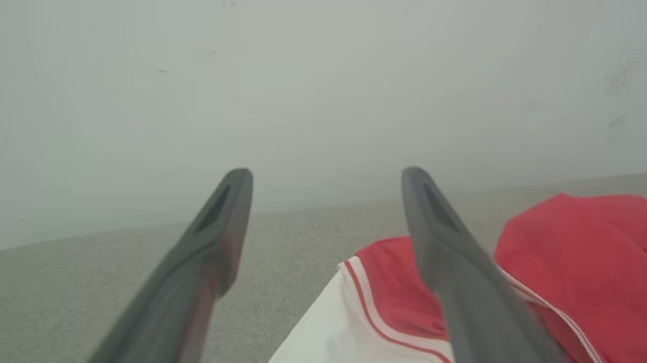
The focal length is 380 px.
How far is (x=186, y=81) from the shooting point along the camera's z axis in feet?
1.90

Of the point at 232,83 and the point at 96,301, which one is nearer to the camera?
the point at 96,301

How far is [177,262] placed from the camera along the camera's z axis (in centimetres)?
7.7

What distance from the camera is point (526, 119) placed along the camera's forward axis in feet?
2.30

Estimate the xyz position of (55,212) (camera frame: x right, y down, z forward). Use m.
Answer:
(-0.437, 0.050, 0.635)

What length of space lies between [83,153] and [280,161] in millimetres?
307

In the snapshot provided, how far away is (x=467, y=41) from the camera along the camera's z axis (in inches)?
24.44

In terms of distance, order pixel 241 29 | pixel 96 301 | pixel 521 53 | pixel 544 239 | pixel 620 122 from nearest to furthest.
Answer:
1. pixel 544 239
2. pixel 96 301
3. pixel 241 29
4. pixel 521 53
5. pixel 620 122

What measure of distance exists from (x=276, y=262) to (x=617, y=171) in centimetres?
80.5

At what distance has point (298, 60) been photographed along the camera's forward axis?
592mm

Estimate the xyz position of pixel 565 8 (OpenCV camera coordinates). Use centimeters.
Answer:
(42.7, -30.6, 62.3)

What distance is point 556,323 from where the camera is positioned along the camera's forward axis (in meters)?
0.25

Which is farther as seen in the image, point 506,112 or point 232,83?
point 506,112

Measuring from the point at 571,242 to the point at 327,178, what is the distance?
17.63 inches

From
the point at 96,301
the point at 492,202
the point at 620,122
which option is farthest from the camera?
the point at 620,122

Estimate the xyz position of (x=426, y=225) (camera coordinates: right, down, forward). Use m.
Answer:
(0.022, 0.010, 0.083)

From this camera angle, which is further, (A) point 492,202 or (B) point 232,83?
(B) point 232,83

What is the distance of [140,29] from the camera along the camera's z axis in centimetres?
54.0

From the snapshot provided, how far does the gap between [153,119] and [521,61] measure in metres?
0.63

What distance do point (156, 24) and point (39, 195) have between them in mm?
337

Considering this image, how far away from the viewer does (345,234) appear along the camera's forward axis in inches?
17.14

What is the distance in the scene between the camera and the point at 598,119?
0.73m

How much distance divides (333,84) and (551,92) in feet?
1.38
